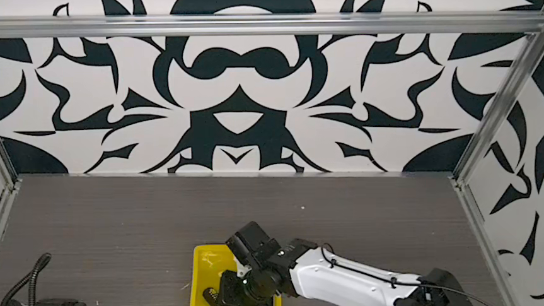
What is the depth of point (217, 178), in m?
1.259
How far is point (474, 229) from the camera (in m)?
1.177
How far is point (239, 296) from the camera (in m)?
0.838
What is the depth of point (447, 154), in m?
1.234
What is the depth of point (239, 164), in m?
1.257
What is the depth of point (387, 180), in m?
1.257
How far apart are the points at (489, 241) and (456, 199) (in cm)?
13.4
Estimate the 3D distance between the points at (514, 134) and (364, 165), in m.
0.340
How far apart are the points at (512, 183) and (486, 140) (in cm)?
13.8
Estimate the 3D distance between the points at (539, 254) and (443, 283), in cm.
61.8
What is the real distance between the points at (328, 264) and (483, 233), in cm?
73.6
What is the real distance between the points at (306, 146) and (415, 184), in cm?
30.7
